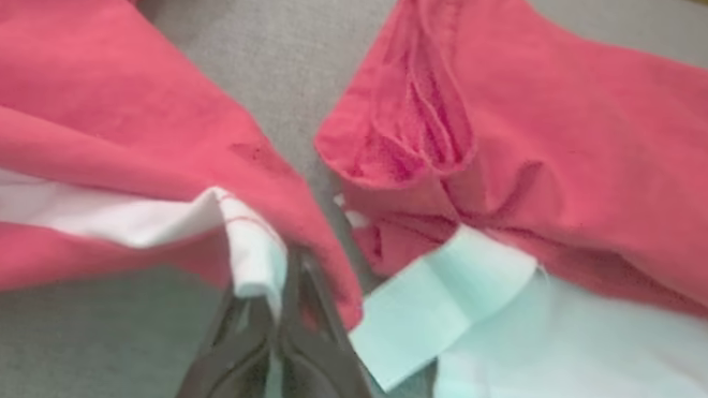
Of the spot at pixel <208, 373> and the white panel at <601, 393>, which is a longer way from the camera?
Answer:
The white panel at <601, 393>.
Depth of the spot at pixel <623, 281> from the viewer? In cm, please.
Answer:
18.4 cm.
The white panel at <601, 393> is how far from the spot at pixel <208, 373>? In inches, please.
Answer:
5.7 in.
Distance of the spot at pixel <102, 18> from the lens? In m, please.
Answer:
0.142 m.
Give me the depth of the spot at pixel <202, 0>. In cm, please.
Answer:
24.8 cm.
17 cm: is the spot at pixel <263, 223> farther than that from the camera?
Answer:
No.
